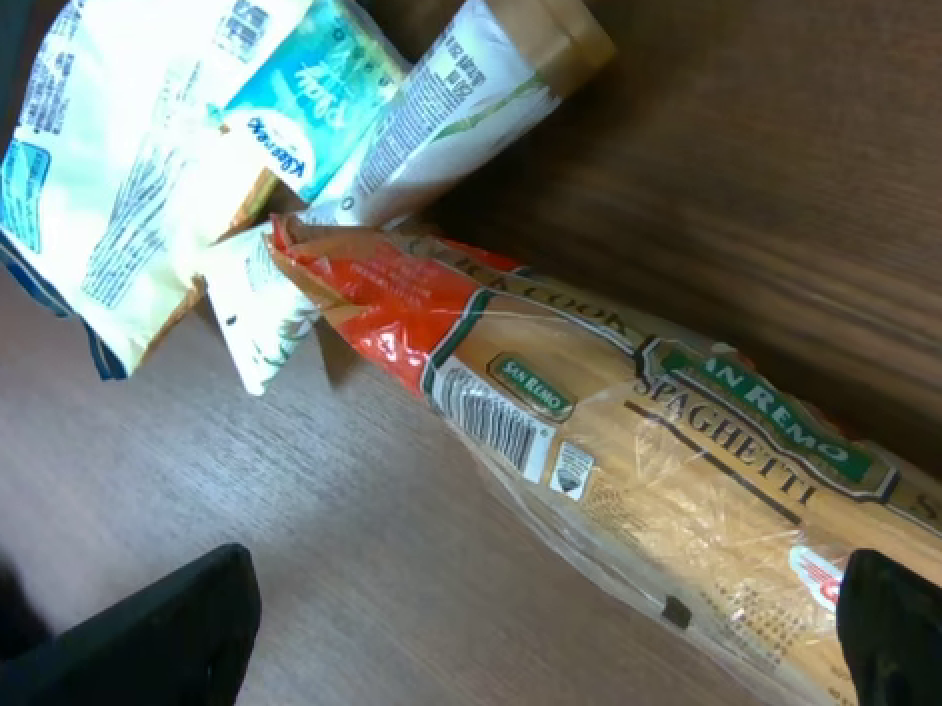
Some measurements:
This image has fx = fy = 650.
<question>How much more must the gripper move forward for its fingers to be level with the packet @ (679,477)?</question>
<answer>69 mm.</answer>
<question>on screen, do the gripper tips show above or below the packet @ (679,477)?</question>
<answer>Below.</answer>
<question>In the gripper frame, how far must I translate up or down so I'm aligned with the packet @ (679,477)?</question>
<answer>Down: 31 mm.</answer>
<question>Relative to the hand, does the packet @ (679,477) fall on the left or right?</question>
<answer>Right.</answer>
